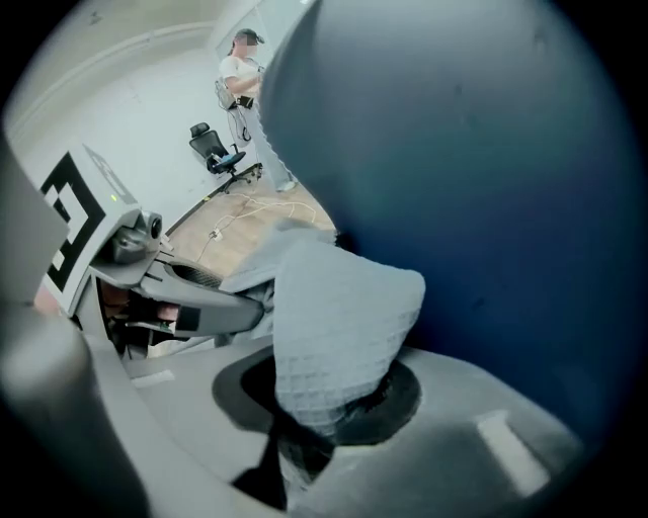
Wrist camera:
the spot at pixel column 204, row 133 z-depth:
1.61 m.
camera depth of the spot at pixel column 273, row 167:
1.36 m.
nearer the camera, the spot at pixel column 242, row 231 or the spot at pixel column 197, row 214:
The spot at pixel column 242, row 231.
lens-to-spot at pixel column 224, row 149 distance:
1.91 m.
range to the spot at pixel column 316, row 221:
1.05 m.
depth of the spot at pixel column 190, row 180:
1.82 m.
Euclidean distance the spot at pixel column 197, row 214 to the spot at pixel column 242, row 231:
1.39 m.
the spot at pixel column 190, row 180 distance from the spot at pixel column 273, row 167:
1.67 m.
